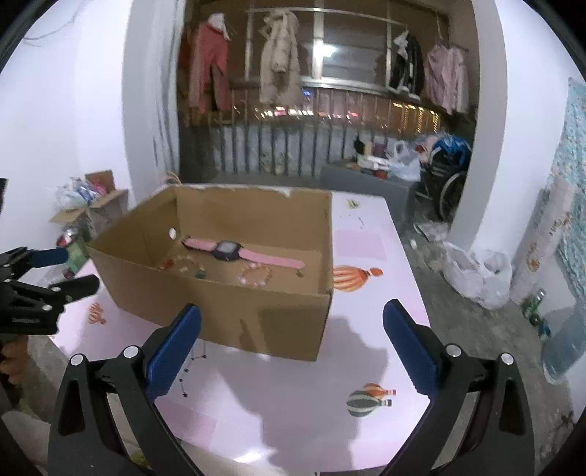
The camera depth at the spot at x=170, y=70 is 0.98 metres.
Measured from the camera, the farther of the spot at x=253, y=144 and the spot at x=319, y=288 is the spot at x=253, y=144.
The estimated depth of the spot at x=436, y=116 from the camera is 1.72 metres.
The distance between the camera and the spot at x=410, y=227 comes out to 1.47 metres.
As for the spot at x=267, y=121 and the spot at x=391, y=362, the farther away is the spot at x=267, y=121.
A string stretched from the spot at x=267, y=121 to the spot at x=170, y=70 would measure 1.25 metres.
